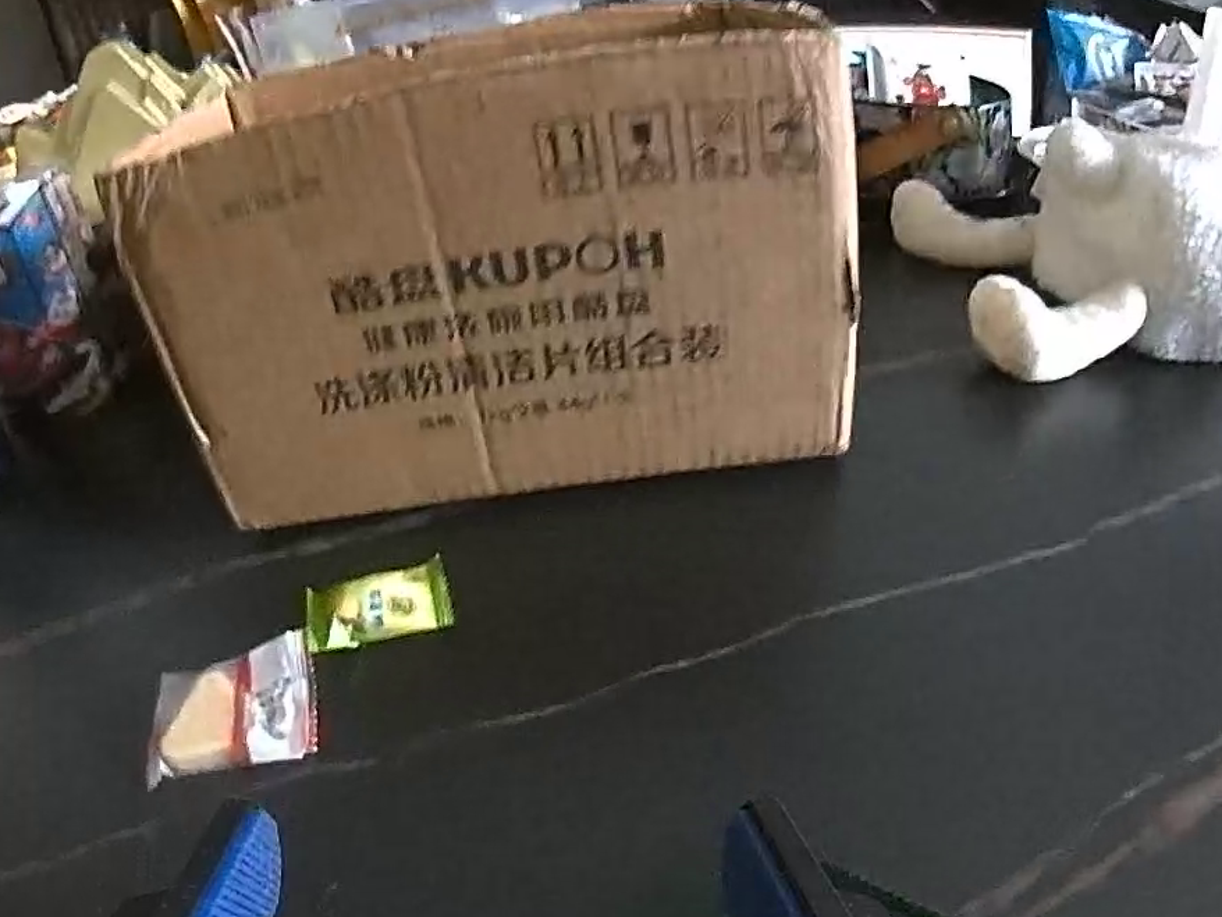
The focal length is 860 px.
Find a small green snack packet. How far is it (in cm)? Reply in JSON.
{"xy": [383, 605], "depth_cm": 27.2}
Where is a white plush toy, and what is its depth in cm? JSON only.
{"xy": [1186, 203], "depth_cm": 25.3}
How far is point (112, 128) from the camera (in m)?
0.449
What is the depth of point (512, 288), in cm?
24.9
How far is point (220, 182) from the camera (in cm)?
22.5
